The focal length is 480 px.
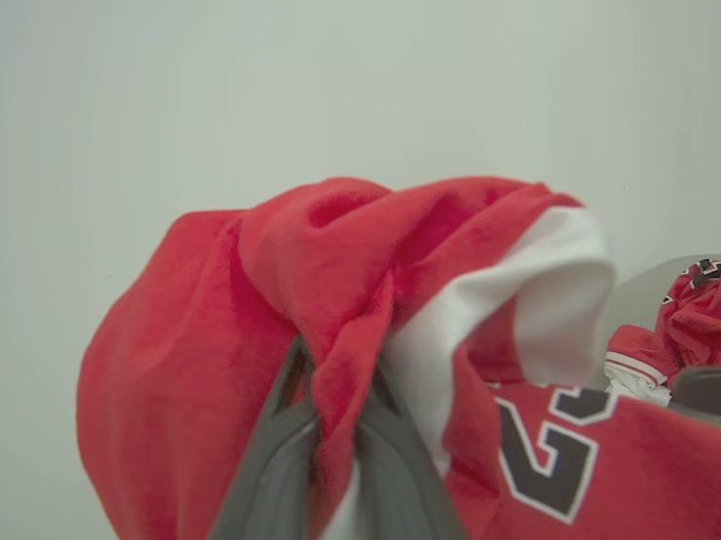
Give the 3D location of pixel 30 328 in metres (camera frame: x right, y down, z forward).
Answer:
(-0.330, 0.058, 0.457)

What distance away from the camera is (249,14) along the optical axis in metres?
0.507

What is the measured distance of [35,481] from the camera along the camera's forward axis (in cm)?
46.6

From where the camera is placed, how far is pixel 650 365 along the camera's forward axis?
510 mm

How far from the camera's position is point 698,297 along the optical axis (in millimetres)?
509

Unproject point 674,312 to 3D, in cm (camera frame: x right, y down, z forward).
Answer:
(33.4, 4.6, 51.2)

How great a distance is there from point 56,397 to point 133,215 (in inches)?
8.21

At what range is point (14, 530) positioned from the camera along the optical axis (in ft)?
1.495

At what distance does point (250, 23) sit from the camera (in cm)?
50.8

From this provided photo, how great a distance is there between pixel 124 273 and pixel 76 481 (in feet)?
0.766

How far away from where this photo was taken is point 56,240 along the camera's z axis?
0.447 meters

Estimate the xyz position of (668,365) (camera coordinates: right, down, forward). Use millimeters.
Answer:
(322, 100, 503)

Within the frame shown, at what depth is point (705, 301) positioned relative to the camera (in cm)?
49.3

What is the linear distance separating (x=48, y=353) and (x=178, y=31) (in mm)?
352

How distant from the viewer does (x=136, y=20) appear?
1.460 feet
